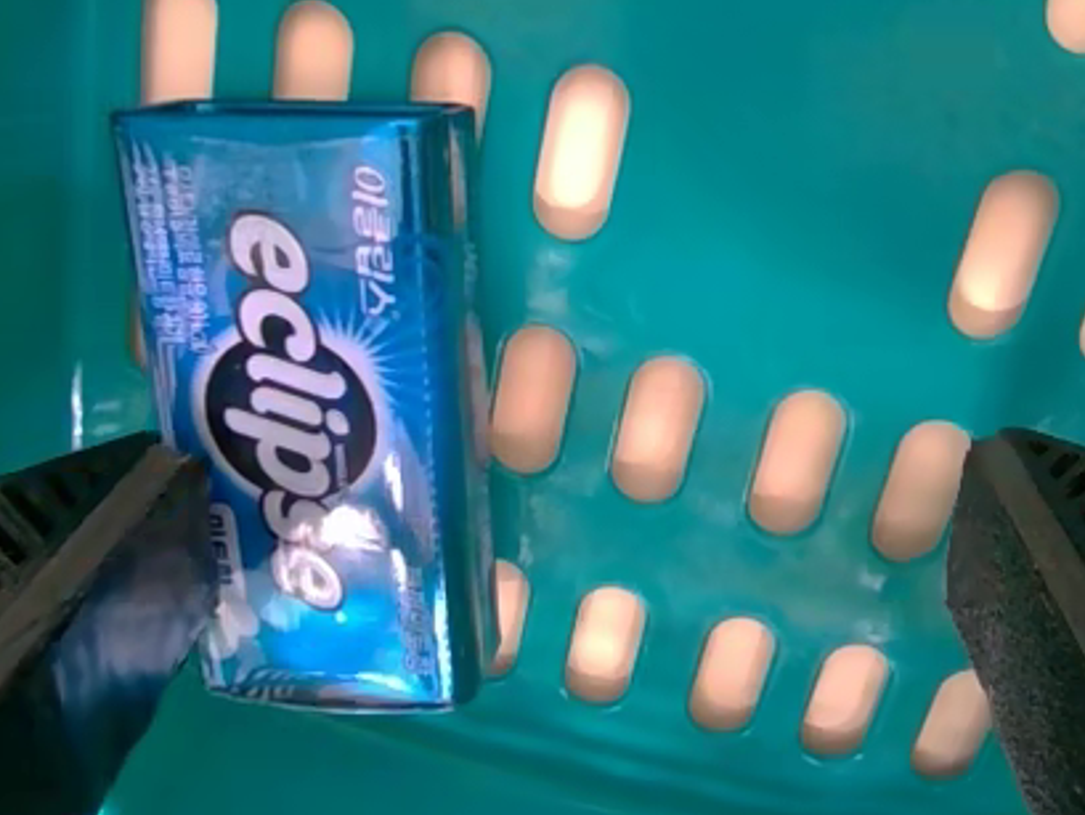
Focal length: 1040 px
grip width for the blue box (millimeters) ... 39
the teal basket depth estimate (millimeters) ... 128
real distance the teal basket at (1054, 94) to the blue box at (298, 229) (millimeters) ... 92
